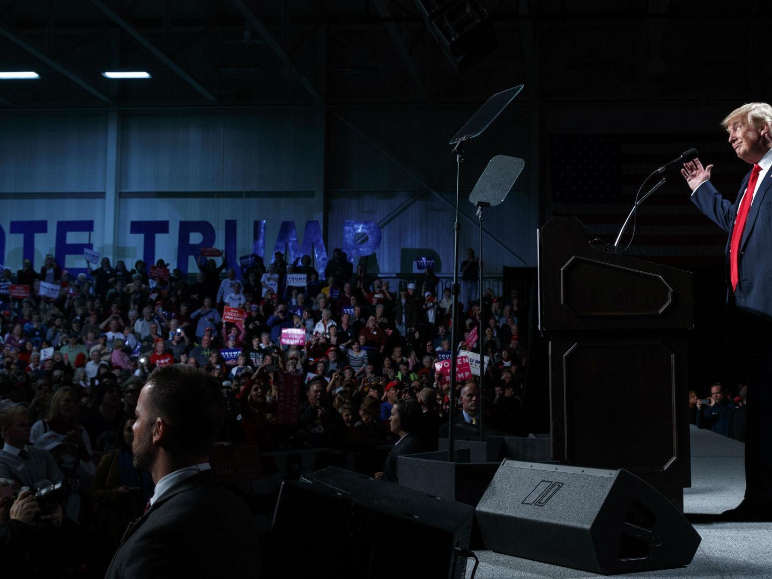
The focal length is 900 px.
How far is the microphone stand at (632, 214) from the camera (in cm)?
340.4
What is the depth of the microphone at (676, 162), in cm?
348.8
